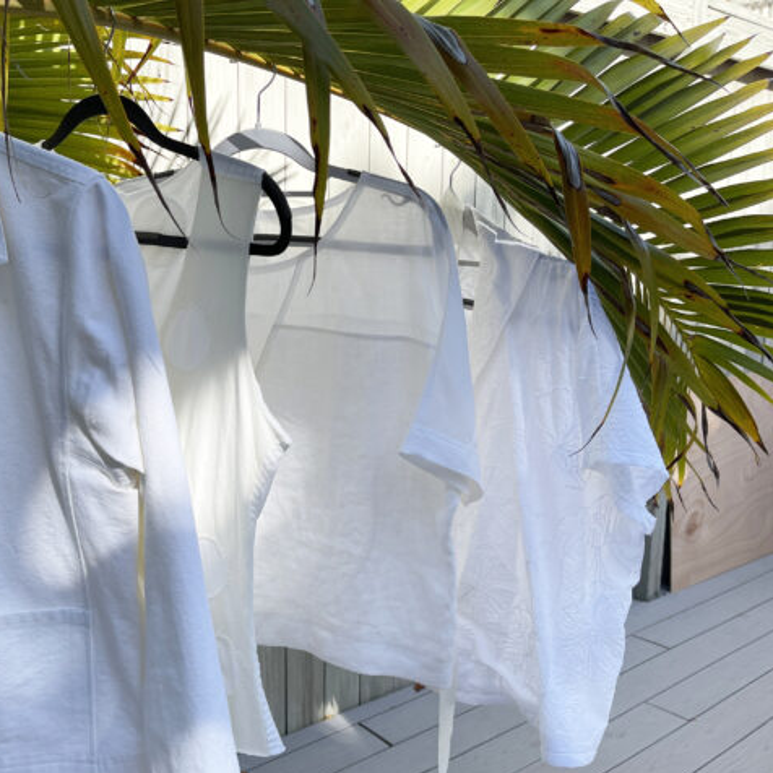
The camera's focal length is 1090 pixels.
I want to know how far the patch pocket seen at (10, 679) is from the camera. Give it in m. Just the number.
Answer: 0.977
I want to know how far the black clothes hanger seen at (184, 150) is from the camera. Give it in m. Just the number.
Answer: 1.041
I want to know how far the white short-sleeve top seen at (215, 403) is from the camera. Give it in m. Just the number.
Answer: 1.134
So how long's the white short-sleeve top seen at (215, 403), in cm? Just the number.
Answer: 61.7
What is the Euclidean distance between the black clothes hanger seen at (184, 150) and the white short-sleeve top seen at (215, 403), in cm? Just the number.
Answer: 25.9
